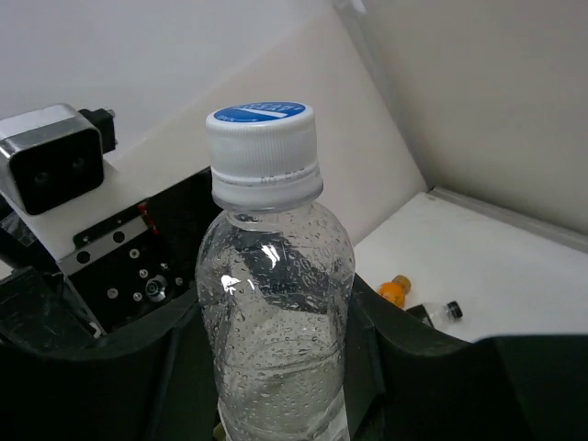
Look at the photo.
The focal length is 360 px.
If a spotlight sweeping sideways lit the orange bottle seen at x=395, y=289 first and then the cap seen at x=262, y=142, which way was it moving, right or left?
left
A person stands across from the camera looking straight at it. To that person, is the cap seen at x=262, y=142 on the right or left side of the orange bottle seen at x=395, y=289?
right
